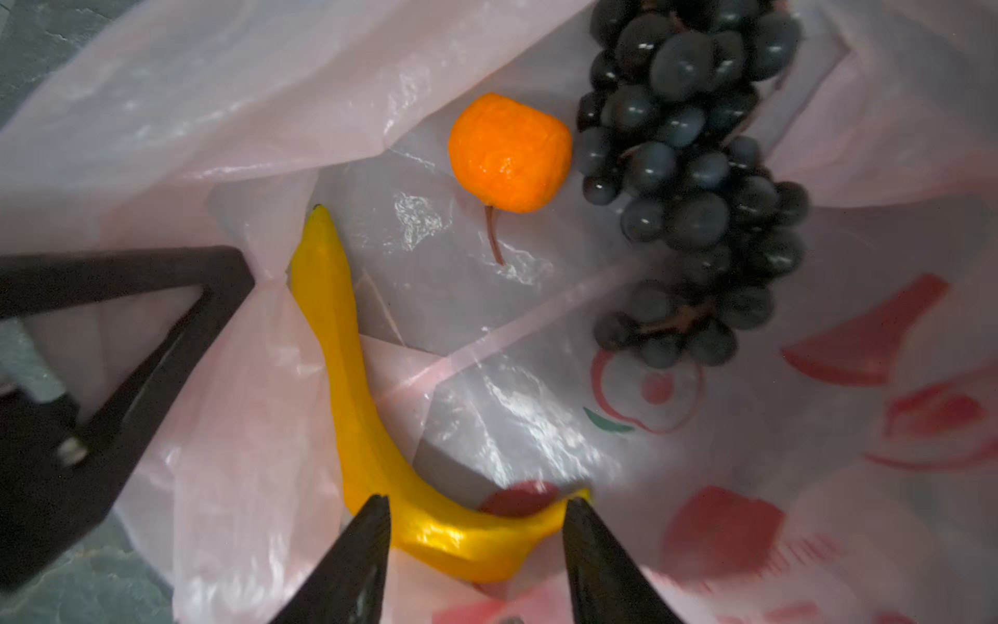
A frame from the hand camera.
The banana @ (346,346) lies to the gripper's left.
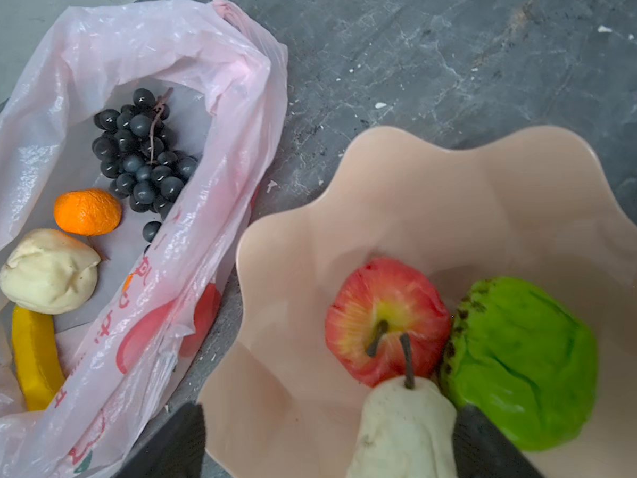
The beige lumpy fruit @ (49,269) lies to the gripper's left.
